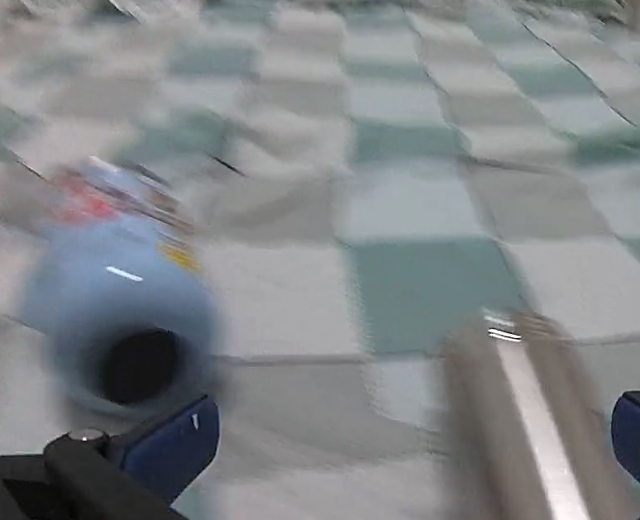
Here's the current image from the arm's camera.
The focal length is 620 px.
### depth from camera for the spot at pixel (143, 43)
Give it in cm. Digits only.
73.4

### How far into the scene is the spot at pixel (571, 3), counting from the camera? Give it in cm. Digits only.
99.4

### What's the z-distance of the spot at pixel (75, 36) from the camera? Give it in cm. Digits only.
76.5

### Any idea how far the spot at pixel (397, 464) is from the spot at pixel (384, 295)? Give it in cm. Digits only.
11.9

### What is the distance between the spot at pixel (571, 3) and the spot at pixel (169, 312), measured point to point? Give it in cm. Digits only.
103.0

